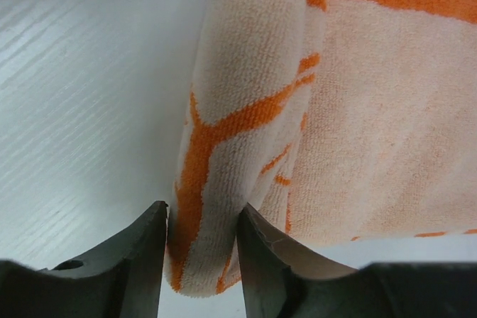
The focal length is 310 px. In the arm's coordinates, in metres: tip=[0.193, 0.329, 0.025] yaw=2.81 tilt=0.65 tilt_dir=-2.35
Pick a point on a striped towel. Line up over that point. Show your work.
Striped towel: at (346, 122)
Going straight down, the gripper lands at: (200, 205)
Error right in the image ≈ 0.077 m
Error up in the image ≈ 0.038 m
Image right, in the arm's axes = (cos(yaw), sin(yaw)) = (cos(2.81), sin(2.81)) = (-0.946, 0.326)
Image up, in the arm's axes = (-sin(yaw), cos(yaw)) = (-0.326, -0.946)
Move = error right × image right + error up × image up = 0.077 × (-0.946, 0.326) + 0.038 × (-0.326, -0.946) = (-0.085, -0.011) m
Goal = tip + move = (0.193, 0.329) + (-0.085, -0.011) = (0.108, 0.318) m
Length of the move = √((-0.085)² + (-0.011)²) = 0.086 m
Lined up already (within 0.02 m)? 0.086 ≥ 0.02, so no
